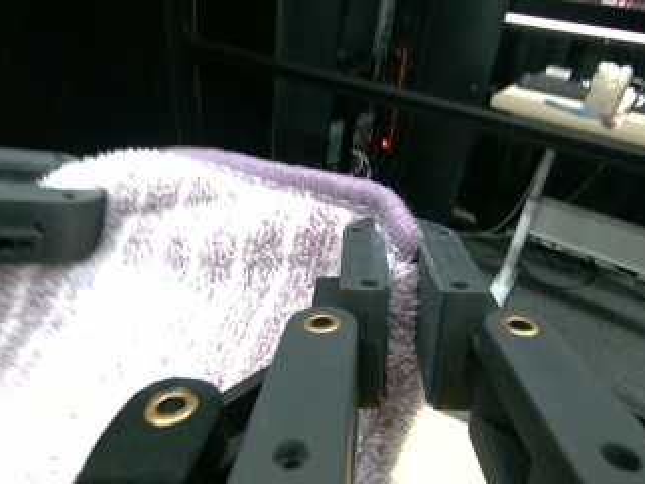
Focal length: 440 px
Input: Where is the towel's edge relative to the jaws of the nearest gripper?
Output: Between the two jaws
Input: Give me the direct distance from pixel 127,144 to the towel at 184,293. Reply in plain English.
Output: They're about 1.387 metres apart.
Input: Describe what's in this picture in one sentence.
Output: A dark gripper holds the edge of a fuzzy white and purple towel, with another gripper at the left and a dim room with cables and a desk behind.
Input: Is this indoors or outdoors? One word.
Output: Indoors
